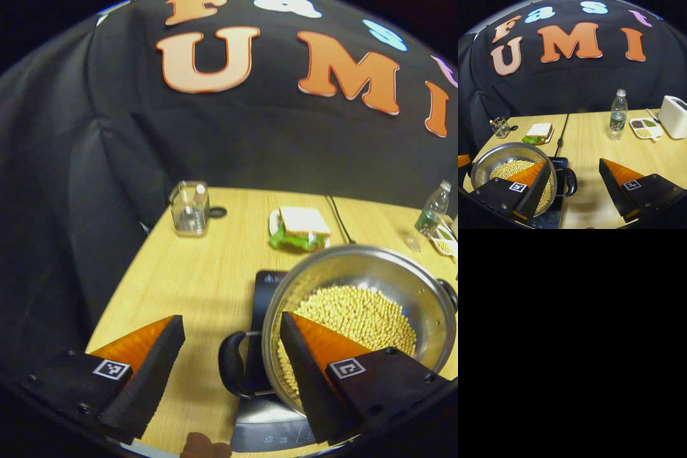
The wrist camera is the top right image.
i need the depth for the wooden table located at x=591, y=143
Reply in plain English. 40.1 cm or so.
Is the black induction cooktop located at x=559, y=163 further back in the scene than pixel x=524, y=89? Return a boolean. false
What's the depth to the divided bean tray located at x=645, y=128? Reply in plain English. 39.4 cm.
Between the steel pot located at x=502, y=155 and pixel x=602, y=102, how far is it? Reply in plain English. Approximately 66.5 cm.
From the wooden table located at x=591, y=143, how far is pixel x=496, y=130? Reply in plain English. I get 51.8 cm.
quick check: the steel pot located at x=502, y=155 or pixel x=496, y=130 closer to cam? Reply in plain English. The nearer one is the steel pot located at x=502, y=155.
